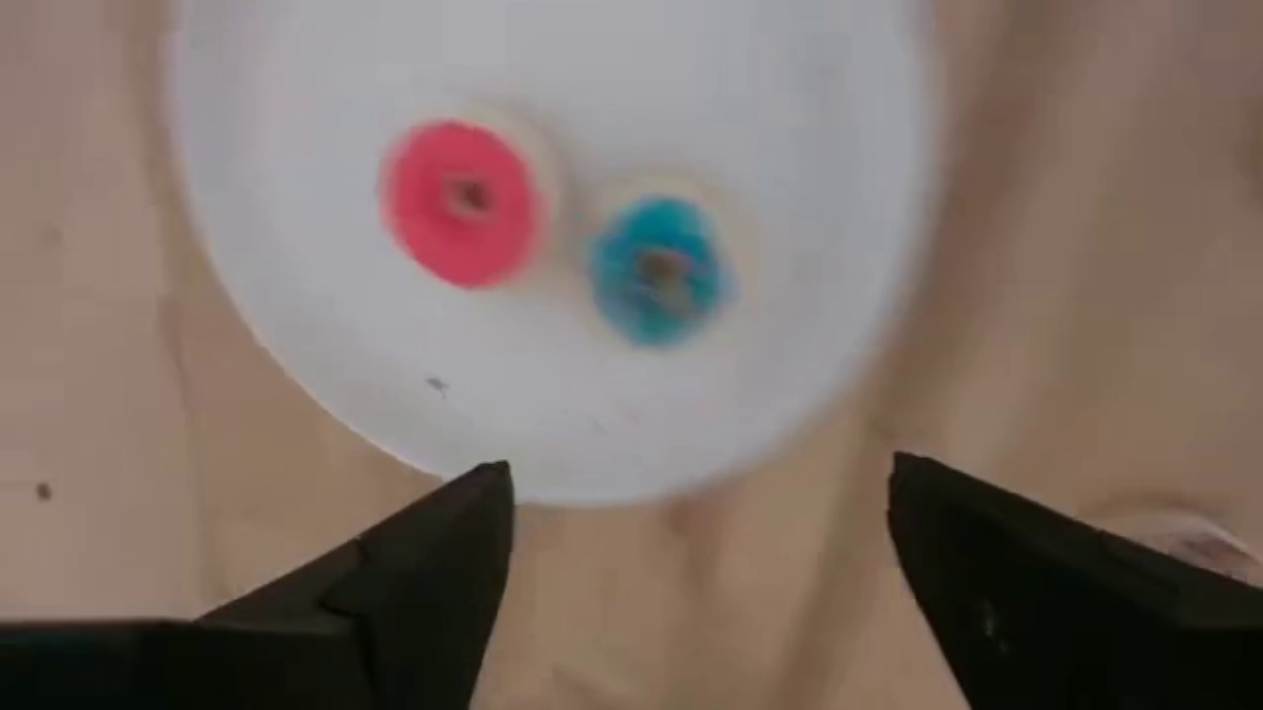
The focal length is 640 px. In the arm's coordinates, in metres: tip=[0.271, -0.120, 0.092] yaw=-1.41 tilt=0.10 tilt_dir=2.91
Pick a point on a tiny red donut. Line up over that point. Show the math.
Tiny red donut: pixel (460, 202)
Spot straight below the gripper: (682, 280)
Error right in the picture ≈ -0.070 m
Error up in the picture ≈ 0.024 m
Picture right, in the arm's axes = (cos(yaw), sin(yaw)) = (cos(-1.41), sin(-1.41)) = (0.160, -0.987)
Picture up, in the arm's axes = (-sin(yaw), cos(yaw)) = (0.987, 0.160)
Move = error right × picture right + error up × picture up = -0.070 × (0.160, -0.987) + 0.024 × (0.987, 0.160) = (0.012, 0.073) m
Target = tip + move = (0.271, -0.120) + (0.012, 0.073) = (0.283, -0.047) m
Distance to move = √(0.012² + 0.073²) = 0.074 m
Already lined up (within 0.02 m)? 0.074 ≥ 0.02, so no
